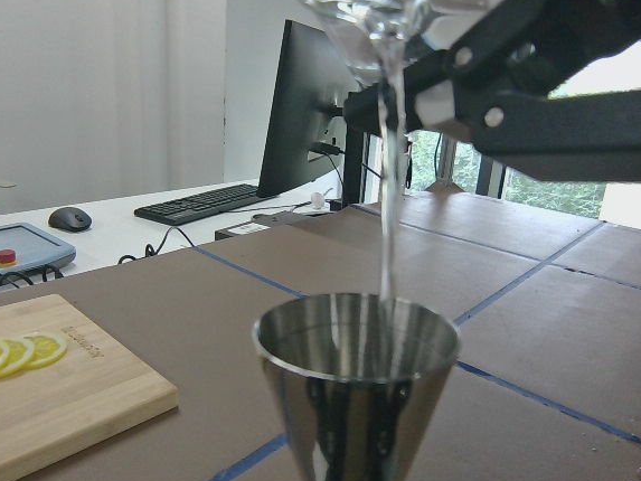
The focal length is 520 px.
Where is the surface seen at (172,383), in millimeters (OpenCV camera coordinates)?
(-130, 125, 454)

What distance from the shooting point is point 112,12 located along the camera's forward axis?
8.314 feet

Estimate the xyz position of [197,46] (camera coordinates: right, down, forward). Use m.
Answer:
(-0.562, -0.887, 2.363)

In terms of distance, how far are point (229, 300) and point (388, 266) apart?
48.1 cm

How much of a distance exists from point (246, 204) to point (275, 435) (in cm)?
109.2

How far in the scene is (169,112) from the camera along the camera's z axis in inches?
100.73

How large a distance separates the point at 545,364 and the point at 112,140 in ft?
8.595

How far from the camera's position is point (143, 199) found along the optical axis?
1.436 metres

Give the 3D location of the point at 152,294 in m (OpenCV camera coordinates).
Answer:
(-0.202, 0.065, 0.622)

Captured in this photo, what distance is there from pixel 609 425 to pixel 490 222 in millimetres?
673

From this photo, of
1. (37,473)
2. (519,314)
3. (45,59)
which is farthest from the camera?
(45,59)

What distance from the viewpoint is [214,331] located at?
548 millimetres

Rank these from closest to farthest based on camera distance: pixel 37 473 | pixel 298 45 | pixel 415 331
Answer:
1. pixel 415 331
2. pixel 37 473
3. pixel 298 45

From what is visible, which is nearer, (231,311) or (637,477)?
(637,477)

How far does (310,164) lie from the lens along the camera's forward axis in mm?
1144

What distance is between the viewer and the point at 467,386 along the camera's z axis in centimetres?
48.8

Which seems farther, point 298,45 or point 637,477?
point 298,45

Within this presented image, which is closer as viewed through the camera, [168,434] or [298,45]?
[168,434]

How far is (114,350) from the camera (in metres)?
0.464

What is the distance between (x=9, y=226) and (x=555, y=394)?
1024mm

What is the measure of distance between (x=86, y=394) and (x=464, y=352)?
1.191ft

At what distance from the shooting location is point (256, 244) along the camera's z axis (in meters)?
0.827

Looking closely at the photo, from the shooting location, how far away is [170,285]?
651 millimetres
